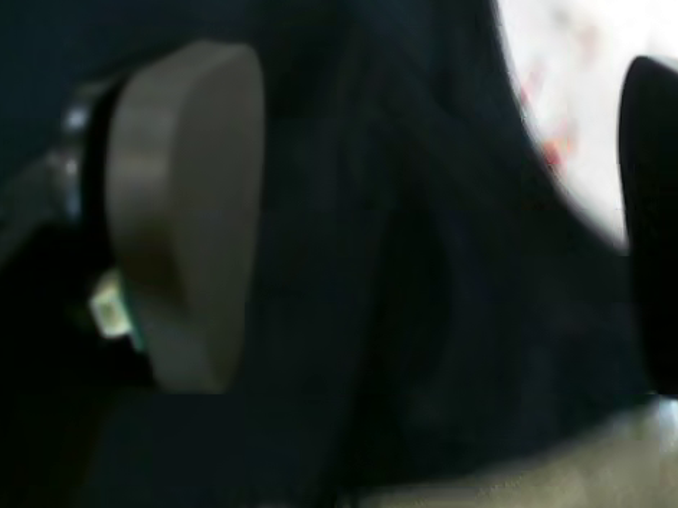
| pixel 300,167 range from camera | 8.9in |
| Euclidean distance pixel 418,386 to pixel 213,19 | 4.7in |
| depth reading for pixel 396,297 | 8.9in |
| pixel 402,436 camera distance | 9.1in |
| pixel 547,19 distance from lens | 8.2in |
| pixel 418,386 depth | 9.0in |
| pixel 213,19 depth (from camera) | 8.8in |
